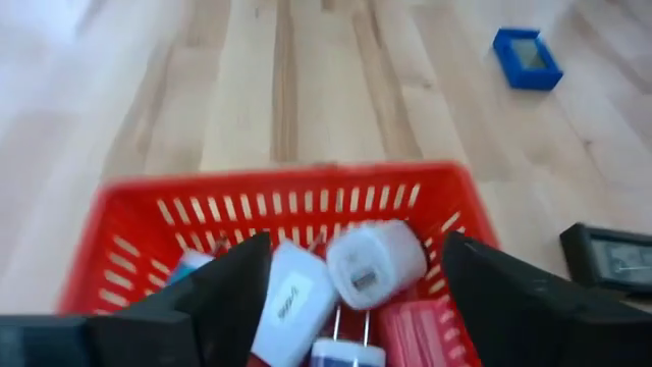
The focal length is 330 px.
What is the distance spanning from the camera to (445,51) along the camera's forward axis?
290 millimetres

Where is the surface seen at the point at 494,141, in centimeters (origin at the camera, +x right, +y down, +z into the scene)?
(11.7, -3.2, 23.1)

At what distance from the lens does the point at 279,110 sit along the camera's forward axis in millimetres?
239

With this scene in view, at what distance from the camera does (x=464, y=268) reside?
9.1cm

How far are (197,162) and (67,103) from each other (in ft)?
0.376

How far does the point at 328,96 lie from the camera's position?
0.822 feet

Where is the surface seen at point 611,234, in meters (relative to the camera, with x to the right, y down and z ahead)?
(0.151, 0.026, 0.175)

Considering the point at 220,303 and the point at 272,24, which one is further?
the point at 272,24

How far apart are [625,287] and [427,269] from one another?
0.105 meters

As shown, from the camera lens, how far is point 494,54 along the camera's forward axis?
0.953ft

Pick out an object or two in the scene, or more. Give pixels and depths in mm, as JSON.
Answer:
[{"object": "red tray", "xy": [307, 205], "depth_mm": 153}, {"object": "white charger", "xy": [376, 264], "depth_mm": 129}]

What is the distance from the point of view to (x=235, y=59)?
0.887 ft

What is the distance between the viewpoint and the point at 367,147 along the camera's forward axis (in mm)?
223

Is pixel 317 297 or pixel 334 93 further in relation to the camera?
pixel 334 93

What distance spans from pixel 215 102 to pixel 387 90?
0.429 ft

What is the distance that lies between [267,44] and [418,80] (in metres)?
0.132

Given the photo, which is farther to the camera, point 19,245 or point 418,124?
point 418,124

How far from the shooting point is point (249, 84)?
254 mm
